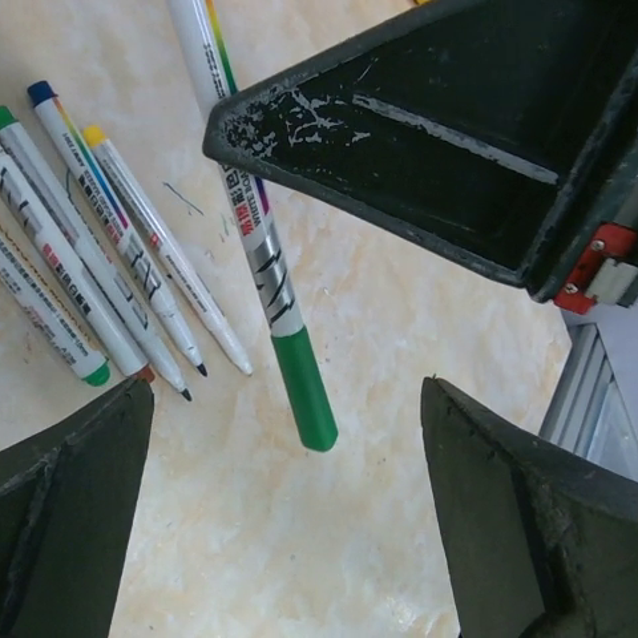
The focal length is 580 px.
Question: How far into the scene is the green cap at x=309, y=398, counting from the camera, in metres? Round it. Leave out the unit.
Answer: 0.17

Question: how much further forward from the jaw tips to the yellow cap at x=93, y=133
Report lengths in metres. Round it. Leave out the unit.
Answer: 0.12

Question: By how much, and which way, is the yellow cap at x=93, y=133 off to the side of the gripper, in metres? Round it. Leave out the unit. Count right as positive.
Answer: -0.08

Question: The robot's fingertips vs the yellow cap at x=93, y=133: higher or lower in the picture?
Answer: lower

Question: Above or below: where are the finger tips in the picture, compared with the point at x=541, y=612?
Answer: above

